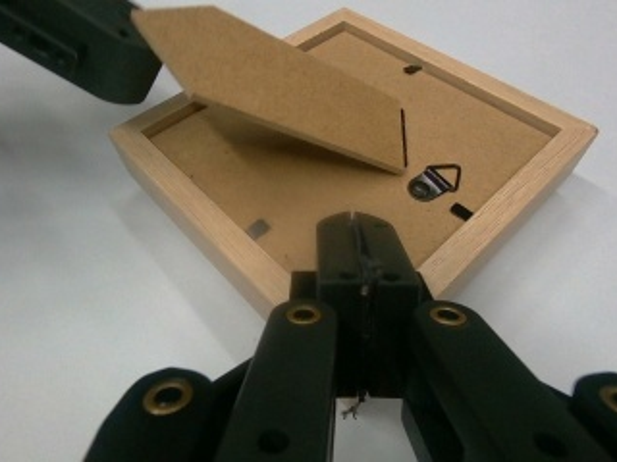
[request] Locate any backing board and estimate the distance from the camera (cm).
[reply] <307, 183>, 13.2 cm
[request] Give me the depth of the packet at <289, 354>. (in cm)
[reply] packet not found
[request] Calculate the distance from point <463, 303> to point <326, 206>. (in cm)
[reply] 5.5
